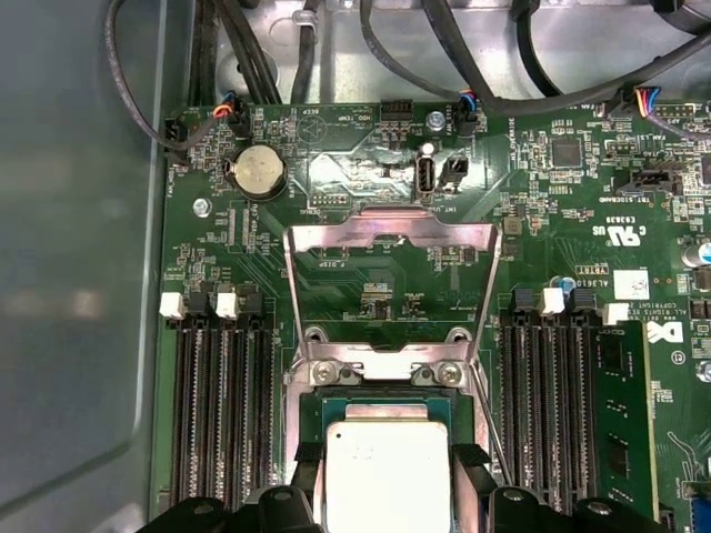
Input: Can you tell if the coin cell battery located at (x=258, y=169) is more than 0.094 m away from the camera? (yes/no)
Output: Yes.
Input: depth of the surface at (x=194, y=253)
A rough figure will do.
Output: 18 cm.
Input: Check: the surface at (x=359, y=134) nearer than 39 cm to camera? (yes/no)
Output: Yes.
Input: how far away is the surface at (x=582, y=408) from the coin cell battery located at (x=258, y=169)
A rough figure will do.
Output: 15 cm.
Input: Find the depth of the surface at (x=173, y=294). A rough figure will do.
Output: 16 cm.
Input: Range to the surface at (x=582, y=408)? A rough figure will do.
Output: 16 cm.
